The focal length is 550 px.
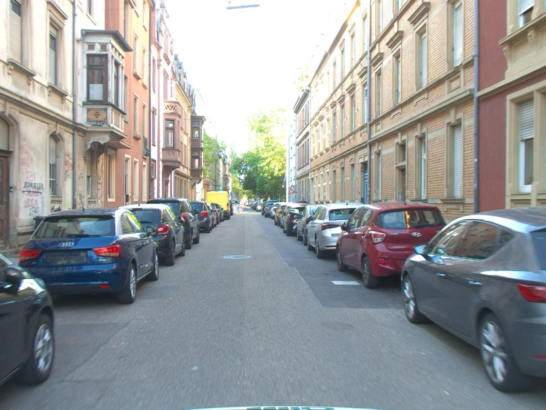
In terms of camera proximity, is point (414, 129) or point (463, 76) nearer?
point (463, 76)

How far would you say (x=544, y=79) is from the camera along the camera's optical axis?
1116 cm

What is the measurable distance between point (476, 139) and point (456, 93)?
2025 millimetres

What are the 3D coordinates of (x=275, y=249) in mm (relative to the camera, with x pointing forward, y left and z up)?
(17846, -81, -1377)

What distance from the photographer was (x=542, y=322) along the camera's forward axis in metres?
4.22

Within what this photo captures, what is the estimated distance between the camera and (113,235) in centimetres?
810

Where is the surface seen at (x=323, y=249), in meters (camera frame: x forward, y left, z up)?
(15.24, -1.39, -1.16)

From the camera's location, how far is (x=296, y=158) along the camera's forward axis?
63511 mm

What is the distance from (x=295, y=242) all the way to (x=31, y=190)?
32.1 feet

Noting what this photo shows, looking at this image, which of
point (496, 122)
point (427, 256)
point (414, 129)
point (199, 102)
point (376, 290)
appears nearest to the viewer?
point (427, 256)

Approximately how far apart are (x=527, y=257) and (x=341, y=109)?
100 ft

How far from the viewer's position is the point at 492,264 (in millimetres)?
5036

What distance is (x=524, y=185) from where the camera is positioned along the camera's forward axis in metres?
12.4

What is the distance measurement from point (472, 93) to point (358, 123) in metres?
15.0

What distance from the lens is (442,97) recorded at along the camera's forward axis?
55.2 ft

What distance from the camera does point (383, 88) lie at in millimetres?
23954

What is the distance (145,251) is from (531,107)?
870 cm

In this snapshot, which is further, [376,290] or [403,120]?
[403,120]

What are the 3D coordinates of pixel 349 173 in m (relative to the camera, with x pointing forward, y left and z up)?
(31.52, -4.38, 1.69)

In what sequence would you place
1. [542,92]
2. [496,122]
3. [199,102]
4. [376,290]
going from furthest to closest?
[199,102], [496,122], [542,92], [376,290]

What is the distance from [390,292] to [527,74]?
5.66m

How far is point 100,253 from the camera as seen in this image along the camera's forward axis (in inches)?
313
